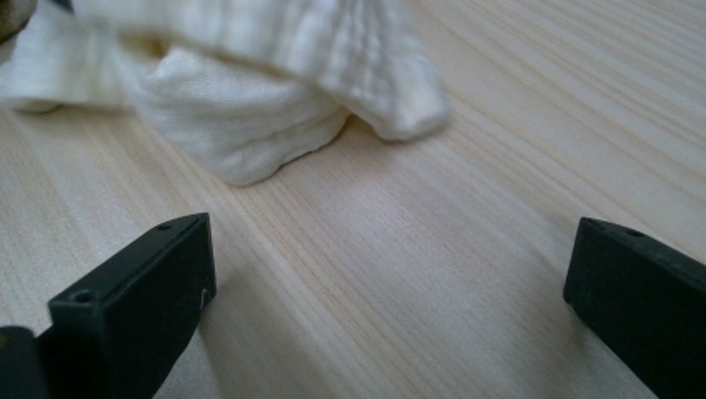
How far from the camera would you say the spot at pixel 462,288 is (centimetres)?
Approx. 10 centimeters.
What distance separates the cloth @ 252,108 from the camera (centimetres)?
Approx. 9 centimeters.
what depth is the spot at pixel 170,215 at
Give it in centimetres.
Approx. 11 centimeters.
